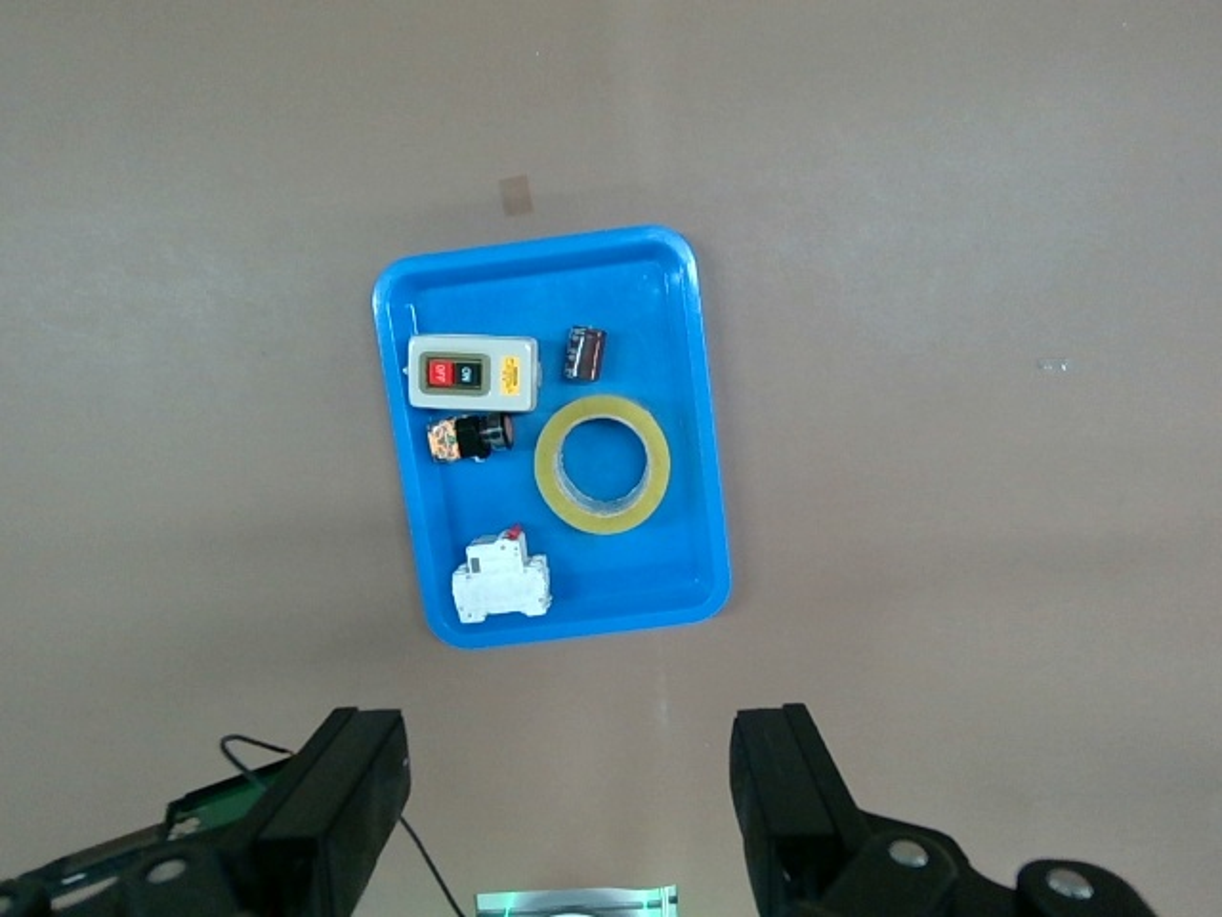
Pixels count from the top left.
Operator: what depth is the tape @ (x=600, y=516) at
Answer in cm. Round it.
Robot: about 61 cm
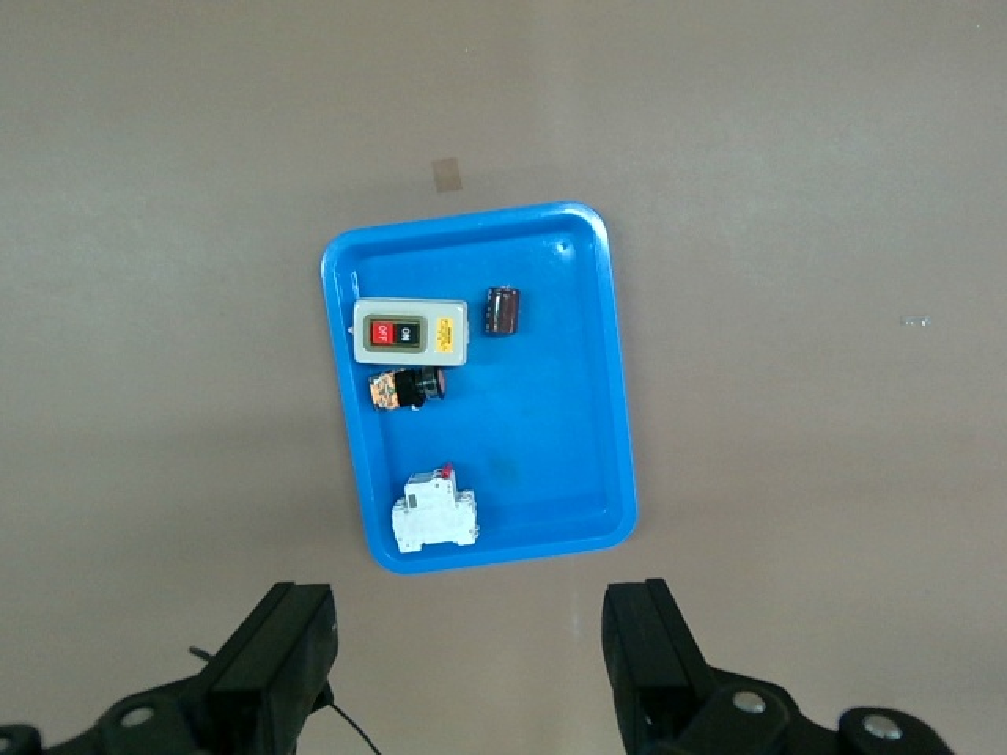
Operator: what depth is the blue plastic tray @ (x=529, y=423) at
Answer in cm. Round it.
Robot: about 60 cm
